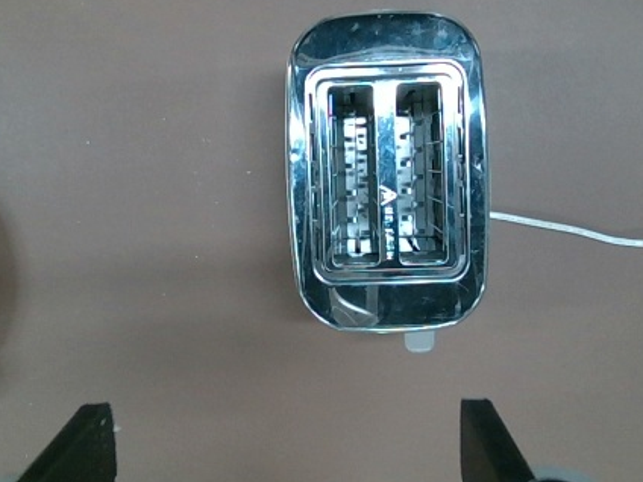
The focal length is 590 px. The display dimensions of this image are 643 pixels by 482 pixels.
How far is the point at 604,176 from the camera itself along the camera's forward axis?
0.613 meters

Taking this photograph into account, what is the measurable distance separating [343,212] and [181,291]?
0.243 metres

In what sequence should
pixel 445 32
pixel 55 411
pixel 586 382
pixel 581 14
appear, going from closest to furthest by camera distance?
1. pixel 445 32
2. pixel 581 14
3. pixel 586 382
4. pixel 55 411

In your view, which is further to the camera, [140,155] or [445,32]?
[140,155]

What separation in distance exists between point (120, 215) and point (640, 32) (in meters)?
0.590

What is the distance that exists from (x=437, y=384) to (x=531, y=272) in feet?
0.523

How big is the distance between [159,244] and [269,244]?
122mm

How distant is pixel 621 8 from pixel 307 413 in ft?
1.801

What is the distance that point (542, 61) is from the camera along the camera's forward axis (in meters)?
0.601

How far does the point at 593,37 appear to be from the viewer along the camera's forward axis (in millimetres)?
594

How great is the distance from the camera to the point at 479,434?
13.3 cm

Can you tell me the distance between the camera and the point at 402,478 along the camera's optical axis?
26.44 inches

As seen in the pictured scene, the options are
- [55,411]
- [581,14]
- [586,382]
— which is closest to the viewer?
[581,14]

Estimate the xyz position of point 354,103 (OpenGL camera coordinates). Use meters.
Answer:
(0.027, 0.112, -0.472)

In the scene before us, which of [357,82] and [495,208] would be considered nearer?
[357,82]

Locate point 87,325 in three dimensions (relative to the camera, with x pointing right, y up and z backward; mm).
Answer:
(-265, -94, -672)

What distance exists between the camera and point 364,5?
604 millimetres

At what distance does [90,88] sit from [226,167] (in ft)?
0.572

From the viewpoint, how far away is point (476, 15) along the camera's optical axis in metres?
0.599

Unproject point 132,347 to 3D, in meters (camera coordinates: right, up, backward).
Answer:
(-0.212, -0.119, -0.671)

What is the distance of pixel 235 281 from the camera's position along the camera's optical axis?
2.143 ft

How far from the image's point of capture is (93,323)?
67.1 centimetres
